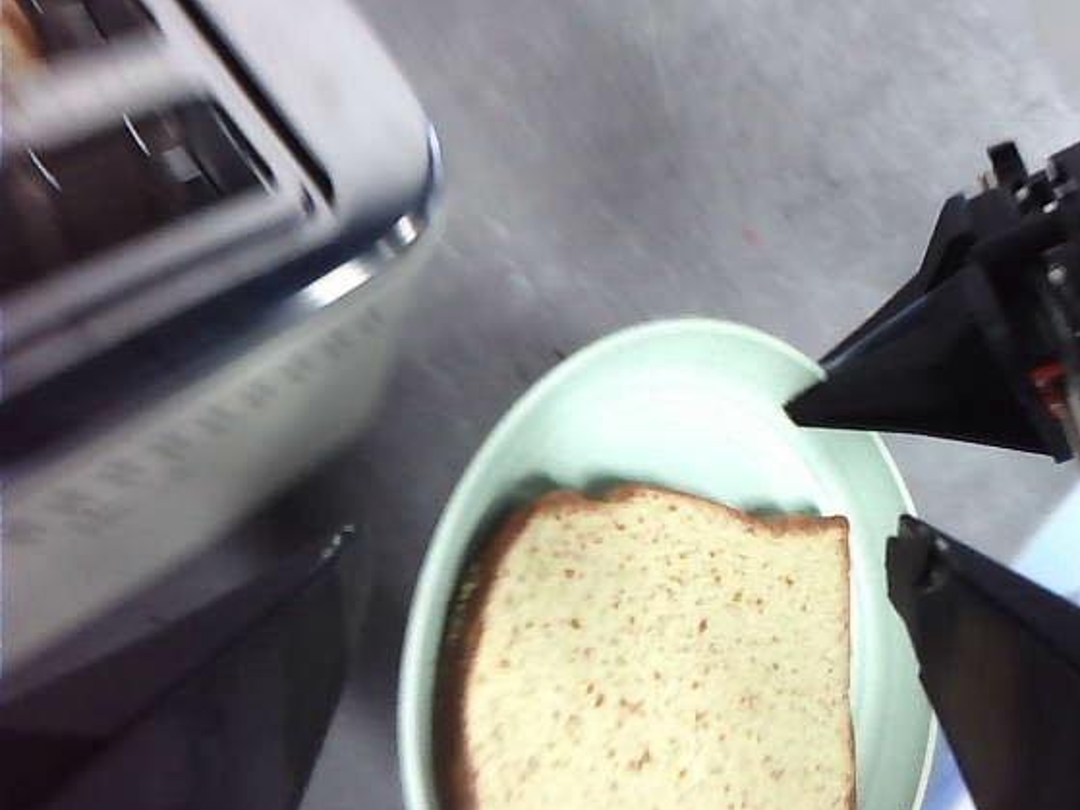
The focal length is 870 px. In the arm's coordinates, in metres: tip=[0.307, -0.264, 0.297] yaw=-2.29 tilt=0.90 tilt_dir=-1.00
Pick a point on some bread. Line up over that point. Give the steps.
Bread: at (667, 681)
Going straight down, the gripper lands at: (494, 668)
Error right in the image: about 0.050 m
Error up in the image: about 0.000 m
Image right, in the arm's axes = (cos(yaw), sin(yaw)) = (cos(-2.29), sin(-2.29)) = (-0.659, -0.752)
Image up, in the arm's axes = (-sin(yaw), cos(yaw)) = (0.752, -0.659)
Move = error right * image right + error up * image up = 0.050 * (-0.659, -0.752) + 0.000 * (0.752, -0.659) = (-0.033, -0.038) m
Goal = tip + move = (0.307, -0.264) + (-0.033, -0.038) = (0.274, -0.302) m
Length of the move = sqrt((-0.033)^2 + (-0.038)^2) = 0.050 m
Lined up to begin with (within 0.02 m)? 0.050 >= 0.02, so no
